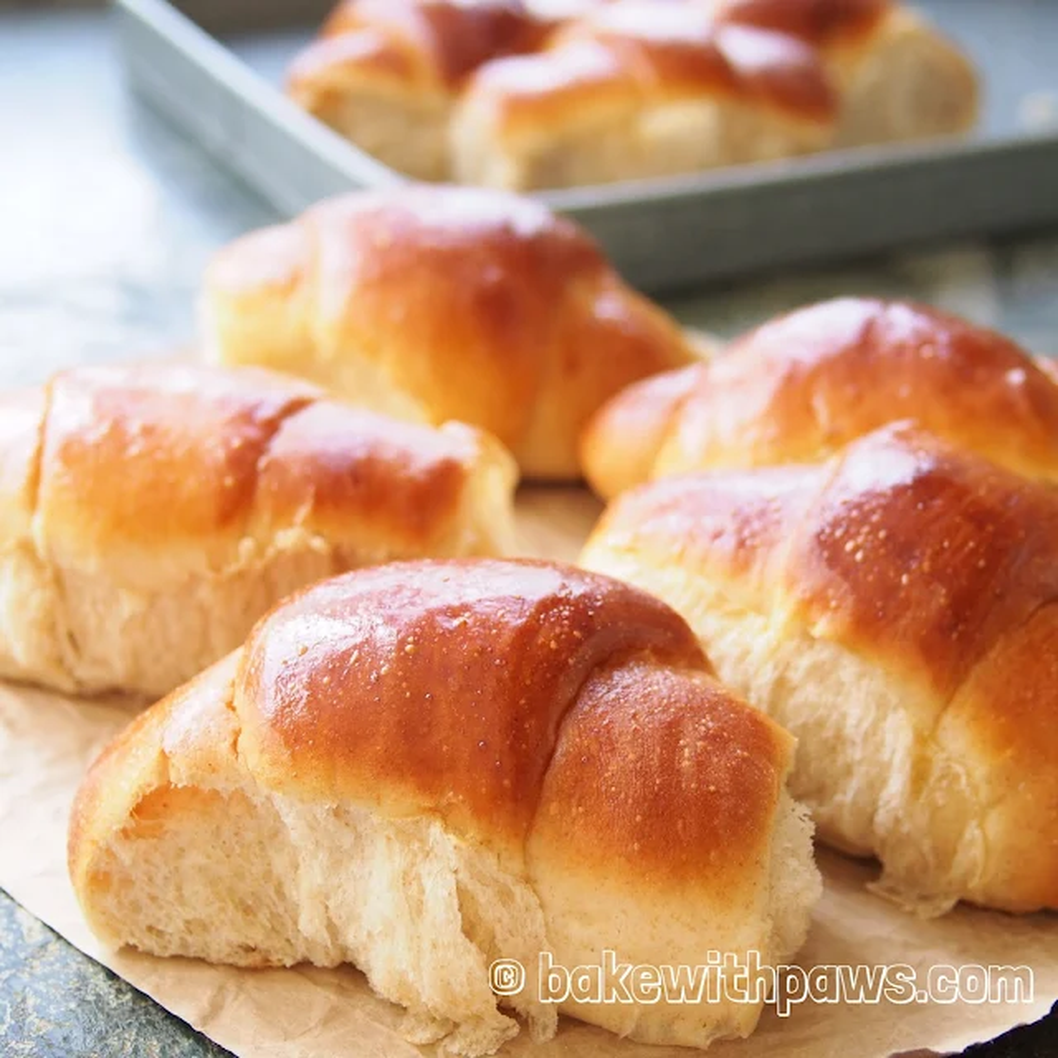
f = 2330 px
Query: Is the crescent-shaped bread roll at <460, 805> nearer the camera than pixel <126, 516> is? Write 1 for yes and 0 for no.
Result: 1
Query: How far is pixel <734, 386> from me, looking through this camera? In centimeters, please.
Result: Approximately 42.3 centimeters.
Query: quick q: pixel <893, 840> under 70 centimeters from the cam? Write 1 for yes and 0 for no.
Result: 1
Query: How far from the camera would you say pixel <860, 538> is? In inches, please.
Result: 14.0 inches from the camera.
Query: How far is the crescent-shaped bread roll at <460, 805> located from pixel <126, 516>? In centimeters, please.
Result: Roughly 9.2 centimeters in a straight line.
